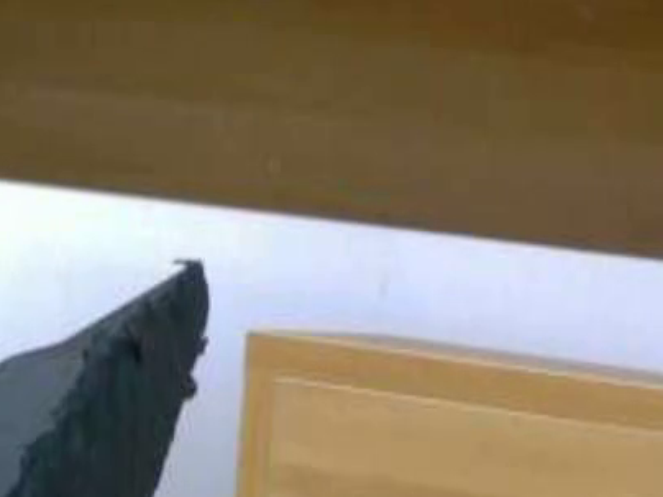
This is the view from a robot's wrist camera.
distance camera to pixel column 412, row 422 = 391 millimeters
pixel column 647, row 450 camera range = 359 millimeters
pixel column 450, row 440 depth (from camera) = 385 millimeters
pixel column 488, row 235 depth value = 728 millimeters
